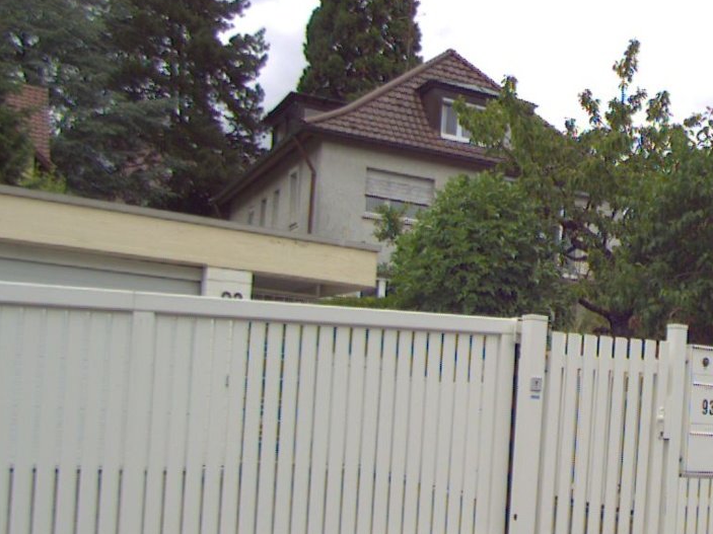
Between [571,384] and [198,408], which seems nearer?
[198,408]

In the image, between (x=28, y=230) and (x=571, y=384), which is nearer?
(x=571, y=384)

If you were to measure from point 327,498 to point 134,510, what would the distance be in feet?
3.38

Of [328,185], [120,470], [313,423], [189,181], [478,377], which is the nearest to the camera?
[120,470]

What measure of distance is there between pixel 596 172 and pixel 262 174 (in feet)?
73.7

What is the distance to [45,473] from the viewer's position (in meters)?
5.19

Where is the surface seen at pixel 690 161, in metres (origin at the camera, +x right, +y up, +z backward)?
(2.95, 0.93, -8.65)

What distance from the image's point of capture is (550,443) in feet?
20.0

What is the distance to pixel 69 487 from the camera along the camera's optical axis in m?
5.21

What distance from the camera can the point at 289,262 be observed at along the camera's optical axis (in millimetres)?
12143

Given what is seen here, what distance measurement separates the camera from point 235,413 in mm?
5569

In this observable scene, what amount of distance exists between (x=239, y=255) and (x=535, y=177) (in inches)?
161

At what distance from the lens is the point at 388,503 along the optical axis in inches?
230

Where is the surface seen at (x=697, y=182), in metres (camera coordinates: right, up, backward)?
(2.85, 0.71, -8.17)

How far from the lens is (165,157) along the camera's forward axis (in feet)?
146

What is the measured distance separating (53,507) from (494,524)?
8.35 ft

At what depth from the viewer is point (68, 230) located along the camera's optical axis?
37.0 ft

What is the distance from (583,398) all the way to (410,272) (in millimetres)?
7404

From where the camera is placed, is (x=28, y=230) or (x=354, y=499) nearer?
(x=354, y=499)

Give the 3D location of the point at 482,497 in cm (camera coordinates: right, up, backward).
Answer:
(77, -136, -609)

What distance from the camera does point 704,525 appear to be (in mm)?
6531

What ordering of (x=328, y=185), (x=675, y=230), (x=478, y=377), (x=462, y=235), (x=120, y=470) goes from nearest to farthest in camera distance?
(x=120, y=470), (x=478, y=377), (x=675, y=230), (x=462, y=235), (x=328, y=185)

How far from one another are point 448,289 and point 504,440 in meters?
6.93
